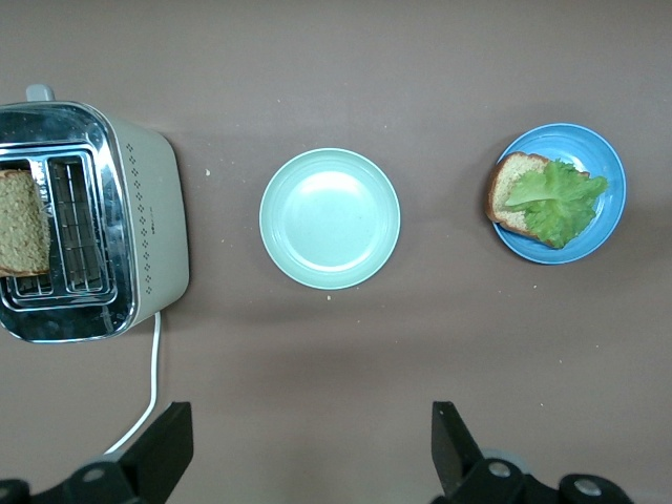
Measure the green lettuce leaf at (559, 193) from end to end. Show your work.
Actual size ≈ 9.9 cm
Endpoints: (529, 230), (578, 172)
Size in pixels = √((578 - 529)² + (230 - 172)²) = 76 px
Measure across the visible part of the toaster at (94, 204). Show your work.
Actual size ≈ 23.8 cm
Endpoints: (94, 108), (94, 338)
Size in pixels = 338 - 108 = 230 px
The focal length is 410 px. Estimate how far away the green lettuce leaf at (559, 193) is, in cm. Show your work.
Distance from the camera = focal length · actual size / size in pixels = 410 · 9.9 / 76 = 53.4 cm
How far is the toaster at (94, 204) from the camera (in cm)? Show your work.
Distance from the camera = focal length · actual size / size in pixels = 410 · 23.8 / 230 = 42.4 cm
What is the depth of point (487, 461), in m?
0.108
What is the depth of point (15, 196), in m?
0.402
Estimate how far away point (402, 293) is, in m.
0.611
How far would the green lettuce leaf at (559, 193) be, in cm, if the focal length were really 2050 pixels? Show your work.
Distance from the camera = focal length · actual size / size in pixels = 2050 · 9.9 / 76 = 267.0 cm
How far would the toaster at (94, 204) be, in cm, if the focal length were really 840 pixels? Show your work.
Distance from the camera = focal length · actual size / size in pixels = 840 · 23.8 / 230 = 86.9 cm
